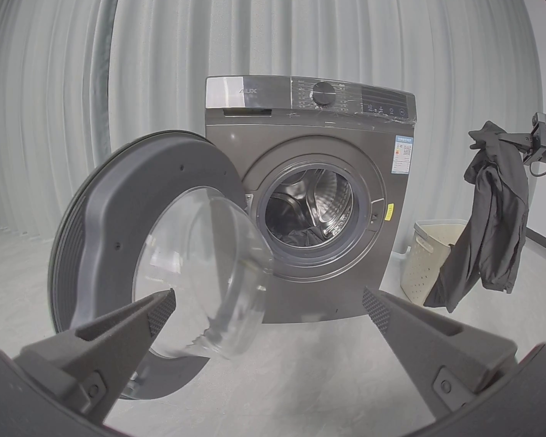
Input: Roughly how much farther back than the surface at (358, 107) is the laundry basket near (438, 251)?
Output: approximately 21.6cm
Input: Tell me if the surface at (276, 301) is nearer to the camera than 30cm.
Output: nope
Input: Give me the depth of the surface at (121, 71).
Output: approximately 65.3cm
Input: Distance of the surface at (348, 210) from the lens?
Output: approximately 65.5cm
Input: Check whether the distance from the camera to the surface at (86, 213) is below 6cm.
Output: nope
Input: Please give distance of the surface at (135, 168) from the laundry basket near (438, 251).
Output: approximately 94.7cm
